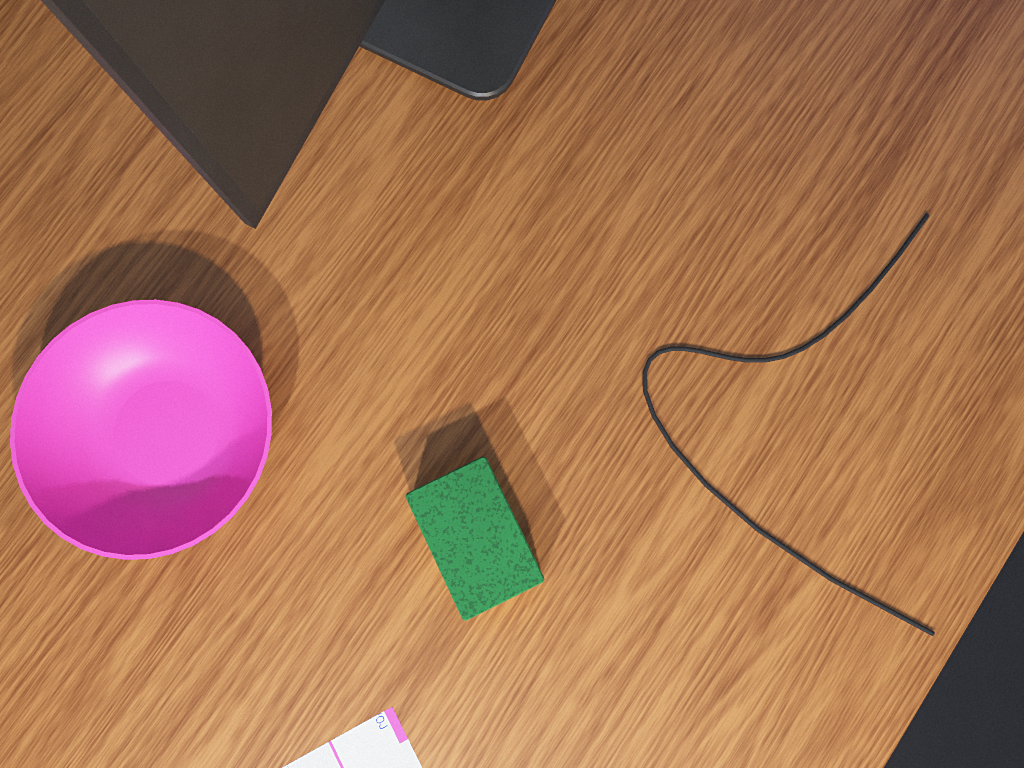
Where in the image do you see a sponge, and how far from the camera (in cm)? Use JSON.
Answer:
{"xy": [474, 538], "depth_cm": 56.6}

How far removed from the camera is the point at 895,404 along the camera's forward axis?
619 mm

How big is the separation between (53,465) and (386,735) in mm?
293

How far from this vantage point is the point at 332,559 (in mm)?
601

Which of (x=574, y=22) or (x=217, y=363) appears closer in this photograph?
(x=217, y=363)

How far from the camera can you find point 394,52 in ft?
2.12

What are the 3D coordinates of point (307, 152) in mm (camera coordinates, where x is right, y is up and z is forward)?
(-154, 175, 645)

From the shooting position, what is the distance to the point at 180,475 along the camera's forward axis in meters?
0.60

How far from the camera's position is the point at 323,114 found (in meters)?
0.65

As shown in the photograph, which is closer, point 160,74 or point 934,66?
point 160,74

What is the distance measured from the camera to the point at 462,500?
570 millimetres

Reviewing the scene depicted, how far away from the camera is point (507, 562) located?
22.20 inches

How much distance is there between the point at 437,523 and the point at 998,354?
425 mm

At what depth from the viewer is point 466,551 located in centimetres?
56.5

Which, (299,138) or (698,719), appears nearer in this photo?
(299,138)

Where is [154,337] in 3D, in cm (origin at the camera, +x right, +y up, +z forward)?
(-25.2, 3.3, 60.4)

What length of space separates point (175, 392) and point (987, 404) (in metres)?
0.59

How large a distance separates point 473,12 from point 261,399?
0.33 meters
